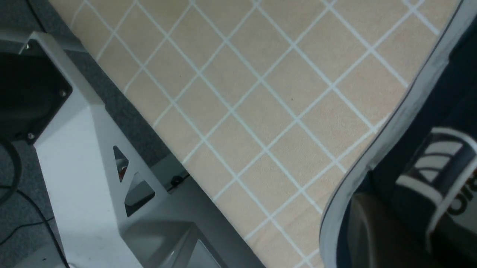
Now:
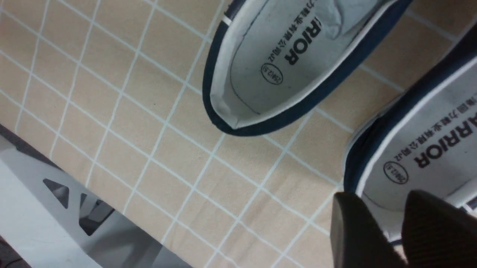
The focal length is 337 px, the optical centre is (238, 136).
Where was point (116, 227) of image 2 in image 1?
[152, 216]
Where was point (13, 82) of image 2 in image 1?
[143, 43]
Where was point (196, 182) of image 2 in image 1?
[308, 184]
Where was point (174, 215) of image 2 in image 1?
[270, 213]
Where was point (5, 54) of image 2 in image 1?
[144, 14]
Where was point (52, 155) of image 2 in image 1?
[158, 123]
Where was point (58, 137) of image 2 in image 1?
[172, 106]
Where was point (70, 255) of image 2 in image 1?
[103, 232]
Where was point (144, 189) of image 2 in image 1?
[247, 178]
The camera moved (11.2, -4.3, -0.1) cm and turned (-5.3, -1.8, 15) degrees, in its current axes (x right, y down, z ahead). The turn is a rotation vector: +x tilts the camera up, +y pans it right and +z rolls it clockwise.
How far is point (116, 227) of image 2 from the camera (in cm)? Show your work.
Match in image 1: (152, 216)
Lens distortion: small
Without the rotation = (152, 216) rotated by (5.3, 1.8, -15) degrees = (184, 201)
Shift in x = 184 - 116 = 68 px
Pixels from centre = 184 - 238 = -54 px
Depth = (focal length * move right - pixels from centre * move ahead) / shift = (337 * 11.2 - (-54) * (-0.1)) / 68 = (3774.4 - 5.4) / 68 = 3769 / 68 = 55.4 cm
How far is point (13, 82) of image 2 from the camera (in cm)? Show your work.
Match in image 1: (143, 43)
Lens distortion: small
Without the rotation = (143, 43) rotated by (5.3, 1.8, -15) degrees = (127, 37)
Shift in x = 127 - 13 = 114 px
Pixels from centre = 127 - 238 = -111 px
Depth = (focal length * move right - pixels from centre * move ahead) / shift = (337 * 11.2 - (-111) * (-0.1)) / 114 = (3774.4 - 11.1) / 114 = 3763.3 / 114 = 33.0 cm
